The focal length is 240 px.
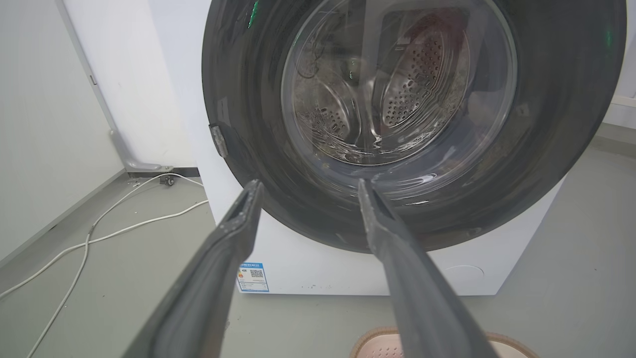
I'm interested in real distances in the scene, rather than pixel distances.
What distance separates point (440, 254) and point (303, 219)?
1.001 feet

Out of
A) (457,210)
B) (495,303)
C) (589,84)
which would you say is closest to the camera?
(589,84)

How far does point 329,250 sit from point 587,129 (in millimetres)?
436

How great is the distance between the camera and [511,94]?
0.30m

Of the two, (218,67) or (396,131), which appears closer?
(218,67)

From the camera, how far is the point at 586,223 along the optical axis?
2.425 feet

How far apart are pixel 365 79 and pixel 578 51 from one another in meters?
0.25

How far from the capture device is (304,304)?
60.3 centimetres

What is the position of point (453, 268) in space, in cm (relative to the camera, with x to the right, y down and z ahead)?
(29.7, 21.4, 52.7)

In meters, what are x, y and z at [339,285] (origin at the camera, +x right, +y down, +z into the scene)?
(0.051, 0.266, 0.564)

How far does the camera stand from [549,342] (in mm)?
481

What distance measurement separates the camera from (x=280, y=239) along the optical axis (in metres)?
0.48

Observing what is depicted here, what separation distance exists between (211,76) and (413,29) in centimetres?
26.9

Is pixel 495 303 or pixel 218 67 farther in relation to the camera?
pixel 495 303

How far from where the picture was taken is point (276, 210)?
40.7 centimetres

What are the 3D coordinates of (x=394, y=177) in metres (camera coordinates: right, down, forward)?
(0.133, 0.012, 0.424)

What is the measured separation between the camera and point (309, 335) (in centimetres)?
53.7

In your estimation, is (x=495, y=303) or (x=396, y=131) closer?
(x=396, y=131)

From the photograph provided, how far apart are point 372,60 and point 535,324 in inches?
26.29

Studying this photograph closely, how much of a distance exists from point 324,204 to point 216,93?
0.766 ft

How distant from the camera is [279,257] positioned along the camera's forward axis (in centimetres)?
51.2

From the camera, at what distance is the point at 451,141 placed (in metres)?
0.39

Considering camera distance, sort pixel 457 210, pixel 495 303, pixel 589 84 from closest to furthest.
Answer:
pixel 589 84, pixel 457 210, pixel 495 303
